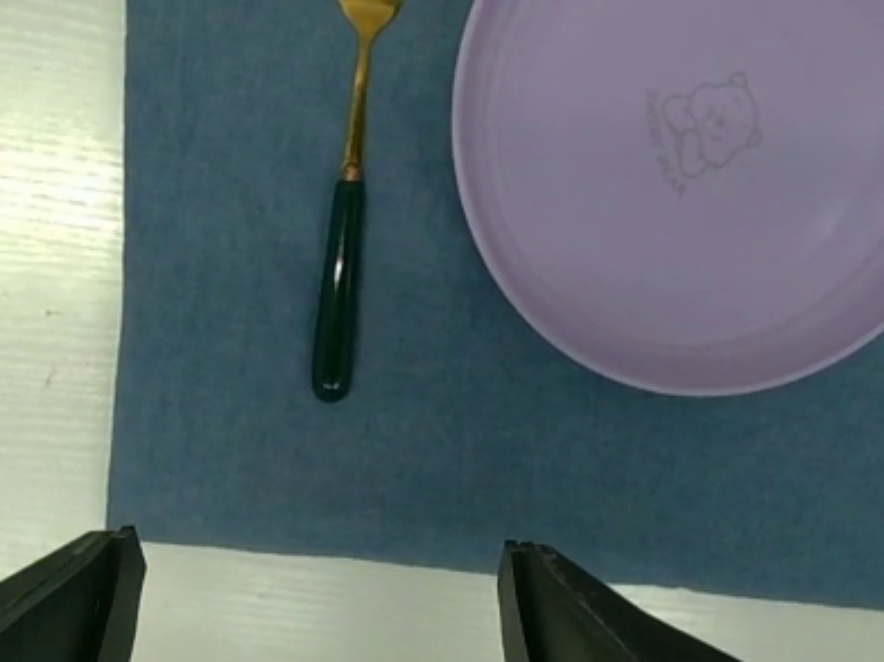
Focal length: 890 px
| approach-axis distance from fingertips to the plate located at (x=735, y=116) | 22.5 centimeters |
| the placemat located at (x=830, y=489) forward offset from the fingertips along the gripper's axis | 14.5 centimeters |
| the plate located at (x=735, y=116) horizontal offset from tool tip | right by 14.7 centimeters |
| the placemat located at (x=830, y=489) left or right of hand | right |
